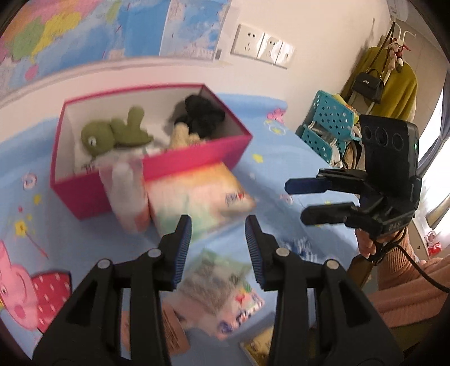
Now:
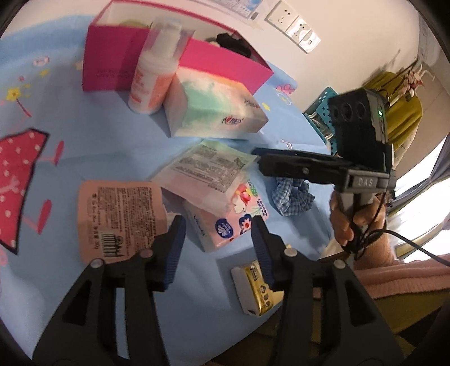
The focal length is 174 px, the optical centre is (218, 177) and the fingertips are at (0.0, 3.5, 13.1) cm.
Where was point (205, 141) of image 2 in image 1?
[204, 252]
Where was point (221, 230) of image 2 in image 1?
[222, 328]
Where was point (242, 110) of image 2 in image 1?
[225, 217]
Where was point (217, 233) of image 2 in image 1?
[219, 332]
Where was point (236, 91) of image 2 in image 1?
[216, 190]
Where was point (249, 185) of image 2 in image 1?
[243, 285]
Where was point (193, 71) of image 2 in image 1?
[164, 186]
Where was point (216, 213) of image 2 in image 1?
[216, 321]
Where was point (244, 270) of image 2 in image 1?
[246, 348]
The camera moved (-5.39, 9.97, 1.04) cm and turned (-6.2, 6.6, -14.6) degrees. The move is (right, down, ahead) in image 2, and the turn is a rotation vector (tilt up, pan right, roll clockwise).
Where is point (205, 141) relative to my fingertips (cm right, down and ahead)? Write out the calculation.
In image 1: (204, 252)
Lens distortion: small
Without the rotation = (204, 252) rotated by (6.2, -6.6, 14.6) degrees = (169, 224)
Disparity in y = 224 − 141 = 83 px
Pixels from centre = 224 − 177 = 47 px
Depth = (focal length × move down − pixels from centre × move ahead) ÷ disparity = (174 × 9.97 − 47 × 1.04) ÷ 83 = (1734.78 − 48.88) ÷ 83 = 1685.9 ÷ 83 = 20.3 cm
Right of the camera = (x − centre x) × depth ÷ focal length = (205 − 218) × 20.3 ÷ 174 = -1.5 cm
Down from the camera = (y − centre y) × depth ÷ focal length = (141 − 177) × 20.3 ÷ 174 = -4.2 cm
Offset = (right, down, depth) − fingertips = (-1.5, -4.2, 20.3) − (0.0, 3.5, 13.1) = (-1.5, -7.7, 7.2) cm
Would closing now pinch that exact spot? no
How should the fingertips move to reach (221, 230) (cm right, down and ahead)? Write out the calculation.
In image 1: (222, 328)
Lens distortion: too large to triangulate
Depth ≈ 13.5 cm
Right of the camera ≈ 0.2 cm
Down from the camera ≈ 4.3 cm
Offset = (right, down, depth) − fingertips = (0.2, 4.3, 13.5) − (0.0, 3.5, 13.1) = (0.2, 0.8, 0.4) cm
Would closing now pinch that exact spot? yes
